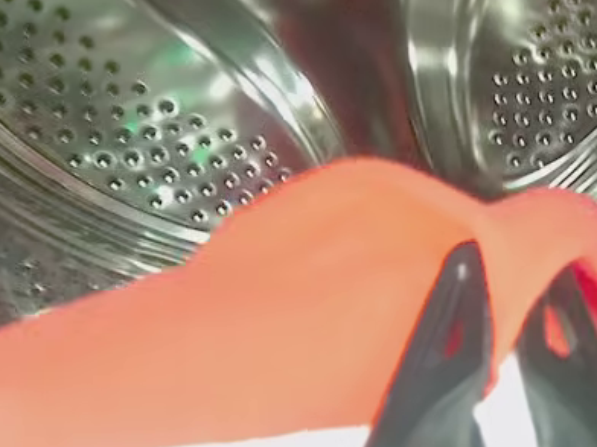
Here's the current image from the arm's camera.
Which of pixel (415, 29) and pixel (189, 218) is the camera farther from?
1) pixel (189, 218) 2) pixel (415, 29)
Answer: 1
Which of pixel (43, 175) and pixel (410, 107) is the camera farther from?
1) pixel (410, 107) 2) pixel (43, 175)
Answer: 2
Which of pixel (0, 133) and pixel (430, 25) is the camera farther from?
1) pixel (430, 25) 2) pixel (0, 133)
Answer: 2
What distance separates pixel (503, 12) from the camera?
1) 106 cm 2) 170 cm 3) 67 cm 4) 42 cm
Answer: 4
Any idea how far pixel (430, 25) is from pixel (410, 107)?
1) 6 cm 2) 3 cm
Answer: 1
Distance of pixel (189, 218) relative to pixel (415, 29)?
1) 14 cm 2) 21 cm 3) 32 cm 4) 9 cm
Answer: 2
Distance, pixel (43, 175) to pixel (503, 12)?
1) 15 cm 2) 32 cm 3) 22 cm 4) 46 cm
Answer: 2
